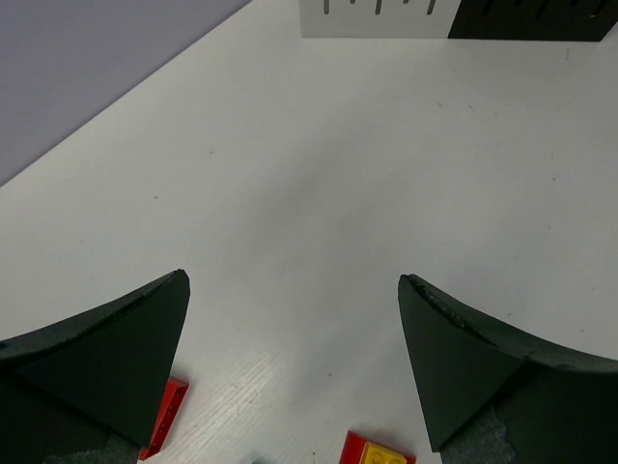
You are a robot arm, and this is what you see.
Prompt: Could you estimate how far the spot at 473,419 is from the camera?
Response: 8.4 centimetres

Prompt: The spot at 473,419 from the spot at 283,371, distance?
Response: 29.5 centimetres

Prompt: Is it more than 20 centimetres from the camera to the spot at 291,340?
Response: Yes

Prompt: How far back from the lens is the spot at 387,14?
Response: 45.4 centimetres

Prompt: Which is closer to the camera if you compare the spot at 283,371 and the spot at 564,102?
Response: The spot at 283,371

